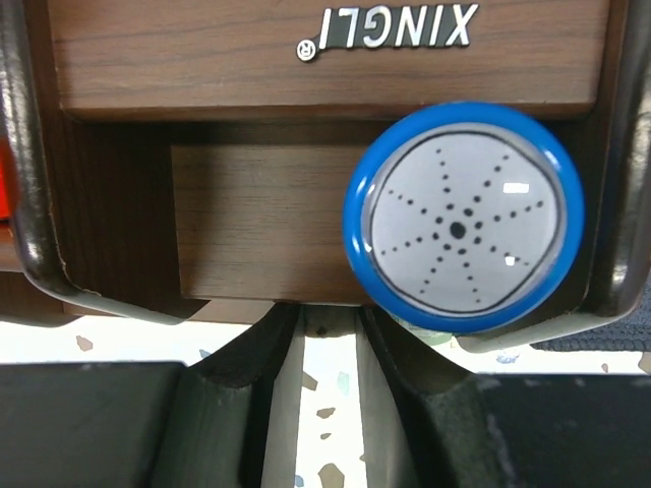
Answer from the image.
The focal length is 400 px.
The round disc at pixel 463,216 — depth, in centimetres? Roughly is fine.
6 centimeters
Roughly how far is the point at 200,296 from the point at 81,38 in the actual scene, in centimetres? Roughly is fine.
7 centimeters
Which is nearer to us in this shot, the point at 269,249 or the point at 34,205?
the point at 34,205
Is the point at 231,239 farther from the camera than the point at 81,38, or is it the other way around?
the point at 231,239
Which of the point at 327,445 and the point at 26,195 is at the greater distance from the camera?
the point at 327,445
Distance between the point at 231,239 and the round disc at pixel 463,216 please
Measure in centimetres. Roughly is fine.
7 centimeters
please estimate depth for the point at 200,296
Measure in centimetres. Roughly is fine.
12 centimeters
